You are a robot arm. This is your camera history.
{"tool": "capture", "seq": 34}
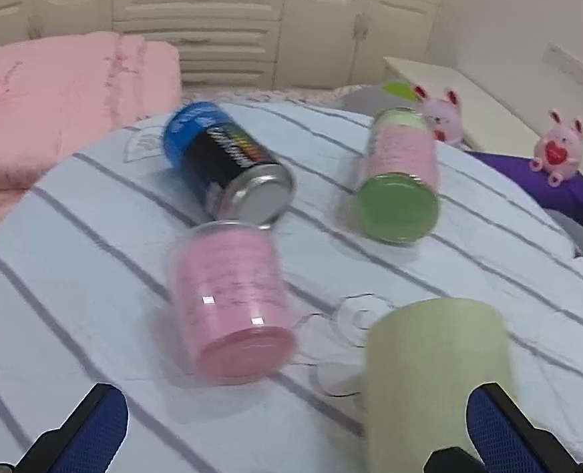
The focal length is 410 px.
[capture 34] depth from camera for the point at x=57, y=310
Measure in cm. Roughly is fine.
23 cm
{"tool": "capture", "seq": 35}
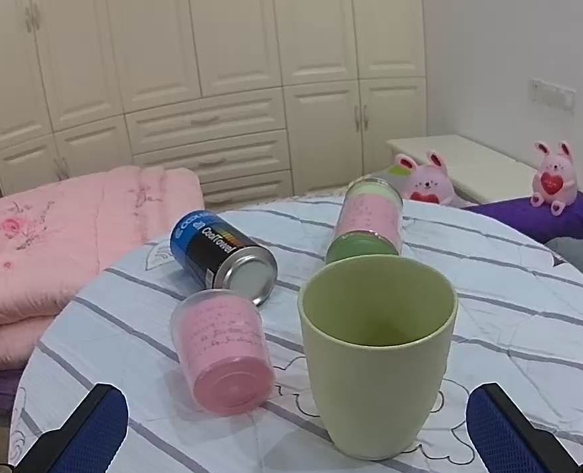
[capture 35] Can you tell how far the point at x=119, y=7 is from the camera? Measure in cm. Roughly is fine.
165 cm
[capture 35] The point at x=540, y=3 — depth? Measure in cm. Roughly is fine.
111 cm
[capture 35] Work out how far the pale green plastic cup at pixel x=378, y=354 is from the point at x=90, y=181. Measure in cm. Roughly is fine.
150 cm
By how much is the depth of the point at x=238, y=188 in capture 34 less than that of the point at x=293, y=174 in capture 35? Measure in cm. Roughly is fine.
191 cm
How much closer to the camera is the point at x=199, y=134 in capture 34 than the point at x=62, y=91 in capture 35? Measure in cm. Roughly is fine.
145 cm
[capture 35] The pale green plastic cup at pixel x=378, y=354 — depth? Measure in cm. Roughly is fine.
17 cm
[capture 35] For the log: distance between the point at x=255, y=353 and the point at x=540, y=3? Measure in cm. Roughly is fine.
156 cm
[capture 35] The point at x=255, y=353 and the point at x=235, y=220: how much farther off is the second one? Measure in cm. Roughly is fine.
29 cm
